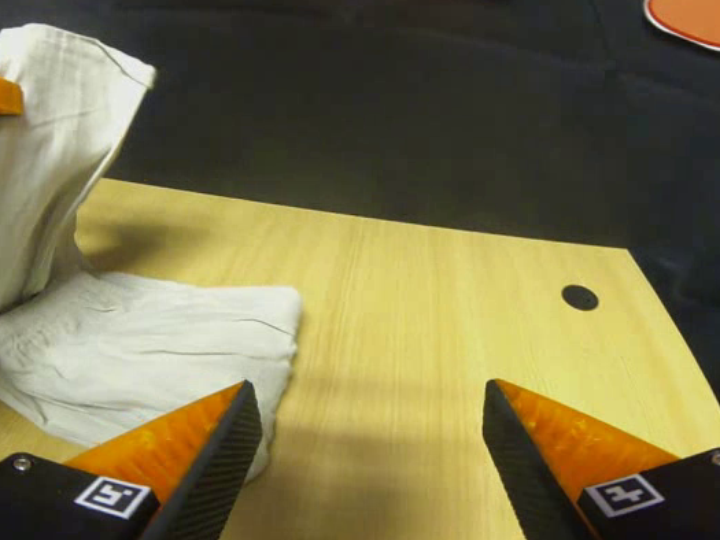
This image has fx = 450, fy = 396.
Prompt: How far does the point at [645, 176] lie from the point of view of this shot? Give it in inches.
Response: 19.4in from the camera.

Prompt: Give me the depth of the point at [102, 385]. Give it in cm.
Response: Close to 32.5cm.

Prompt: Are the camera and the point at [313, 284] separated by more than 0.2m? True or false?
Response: true

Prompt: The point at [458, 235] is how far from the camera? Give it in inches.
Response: Depth: 24.7in.

